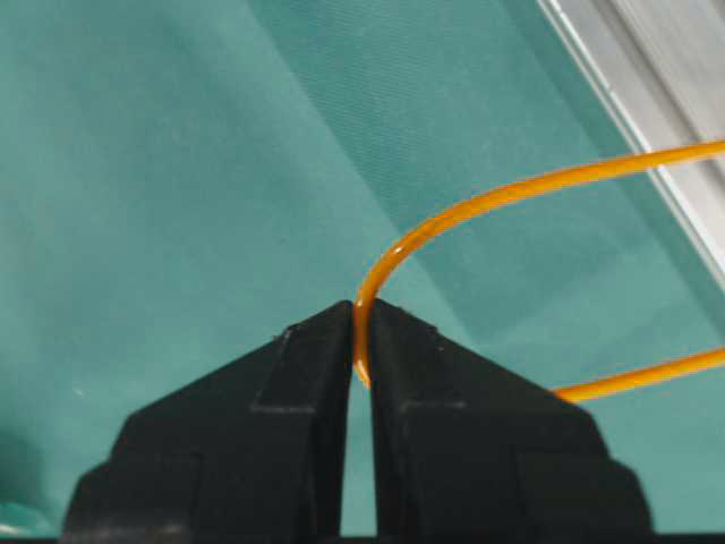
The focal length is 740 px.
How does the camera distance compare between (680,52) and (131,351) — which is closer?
(680,52)

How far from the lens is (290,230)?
0.303 metres

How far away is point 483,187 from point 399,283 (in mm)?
51

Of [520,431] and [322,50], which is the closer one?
[520,431]

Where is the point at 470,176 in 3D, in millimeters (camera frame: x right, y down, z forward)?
(44, -41, 284)

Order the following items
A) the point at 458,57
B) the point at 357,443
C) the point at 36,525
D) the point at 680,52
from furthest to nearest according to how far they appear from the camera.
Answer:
the point at 36,525
the point at 357,443
the point at 458,57
the point at 680,52

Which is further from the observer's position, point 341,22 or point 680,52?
point 341,22

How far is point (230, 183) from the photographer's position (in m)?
0.303

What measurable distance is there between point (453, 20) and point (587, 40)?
0.159 feet

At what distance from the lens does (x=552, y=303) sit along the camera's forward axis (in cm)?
29.0

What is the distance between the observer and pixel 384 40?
0.910 feet

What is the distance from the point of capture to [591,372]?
0.963 feet

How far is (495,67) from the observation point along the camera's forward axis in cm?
27.2

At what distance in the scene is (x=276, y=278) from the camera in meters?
0.310

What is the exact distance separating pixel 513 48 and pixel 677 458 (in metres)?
0.174

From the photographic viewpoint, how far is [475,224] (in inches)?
11.36

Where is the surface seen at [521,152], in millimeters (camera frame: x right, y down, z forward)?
(62, -49, 278)

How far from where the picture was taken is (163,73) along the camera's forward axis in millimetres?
297

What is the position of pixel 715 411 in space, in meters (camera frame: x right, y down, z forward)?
(0.140, 0.050, 0.288)

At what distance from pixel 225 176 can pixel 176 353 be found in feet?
0.277

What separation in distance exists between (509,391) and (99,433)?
0.981 ft

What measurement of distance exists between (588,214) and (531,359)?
6.2 cm

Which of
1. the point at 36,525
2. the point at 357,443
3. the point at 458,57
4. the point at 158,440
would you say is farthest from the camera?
the point at 36,525
